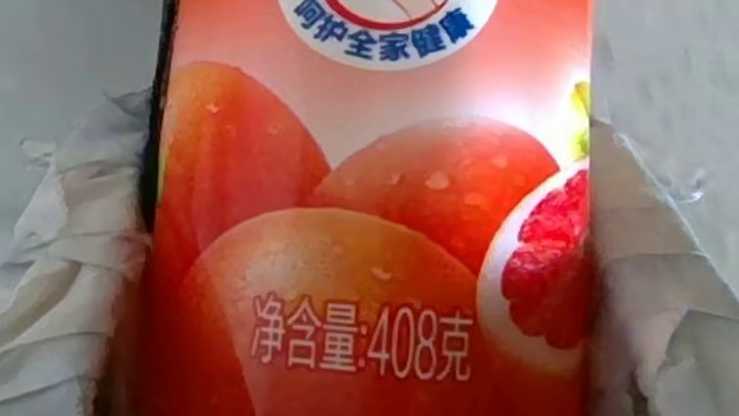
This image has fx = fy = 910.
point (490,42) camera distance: 0.10 metres
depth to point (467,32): 0.10 metres
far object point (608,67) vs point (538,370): Point (608,67)
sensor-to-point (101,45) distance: 0.40 metres
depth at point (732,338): 0.10 metres
